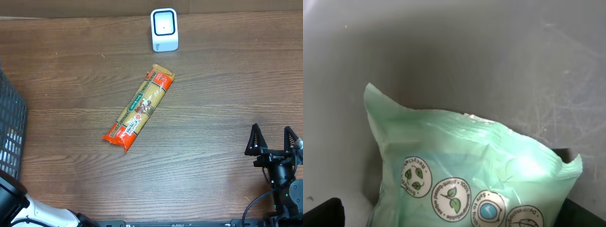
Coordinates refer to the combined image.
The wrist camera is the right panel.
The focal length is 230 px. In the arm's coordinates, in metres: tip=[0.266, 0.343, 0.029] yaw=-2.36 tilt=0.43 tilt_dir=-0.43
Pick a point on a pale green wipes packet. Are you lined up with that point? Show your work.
Pale green wipes packet: at (466, 187)
Where the gripper would land: (444, 212)
Offset right in the picture ≈ 0.010 m
Offset up in the picture ≈ 0.013 m
Picture right, in the arm's axes = (cos(yaw), sin(yaw)) = (cos(-2.36), sin(-2.36)) = (-0.710, -0.704)
Picture up, in the arm's axes = (-sin(yaw), cos(yaw)) = (0.704, -0.710)
Move = offset right × picture right + offset up × picture up = 0.010 × (-0.710, -0.704) + 0.013 × (0.704, -0.710) = (0.002, -0.016) m
Goal = tip + move = (0.266, 0.343) + (0.002, -0.016) = (0.268, 0.327) m
Distance to move = √(0.002² + (-0.016)²) = 0.016 m
Lined up (within 0.02 m)? 0.016 < 0.02, so yes
